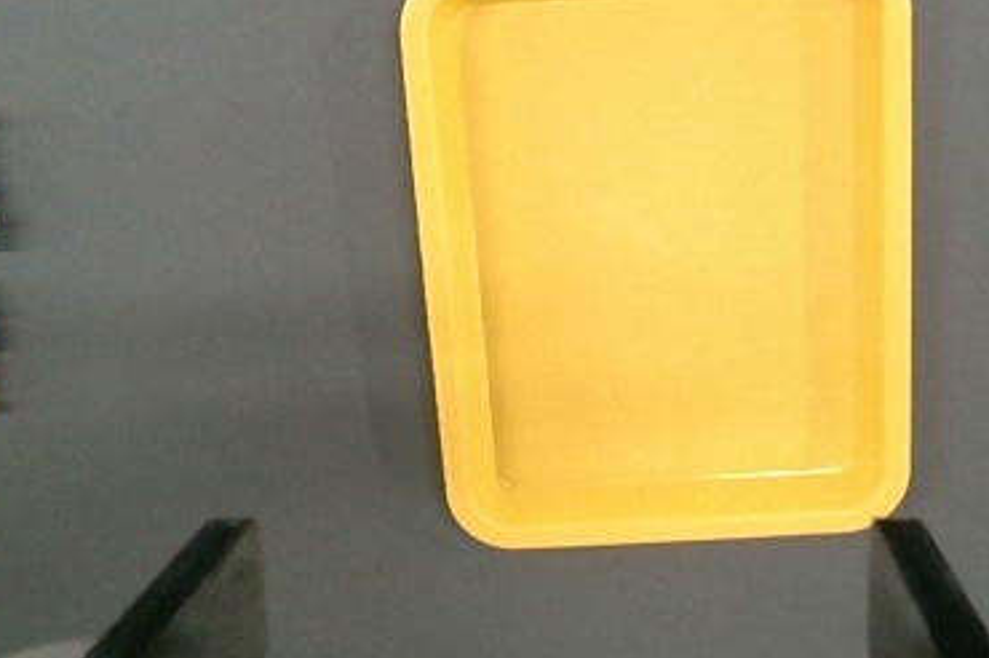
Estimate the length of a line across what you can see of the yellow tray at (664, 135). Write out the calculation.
Real size: about 26.4 cm
Opposite edges: (424, 258), (910, 232)
Size in the image = sqrt((910 - 424)^2 + (258 - 232)^2) = 487 px
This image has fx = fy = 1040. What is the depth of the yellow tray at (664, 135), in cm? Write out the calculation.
Distance = focal length * real size / size in the image = 1040 * 26.4 / 487 = 56.4 cm
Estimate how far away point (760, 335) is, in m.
0.597
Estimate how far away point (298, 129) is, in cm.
58.1
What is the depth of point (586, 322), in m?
0.598
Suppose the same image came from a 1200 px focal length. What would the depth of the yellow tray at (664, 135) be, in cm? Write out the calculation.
Distance = focal length * real size / size in the image = 1200 * 26.4 / 487 = 65.1 cm
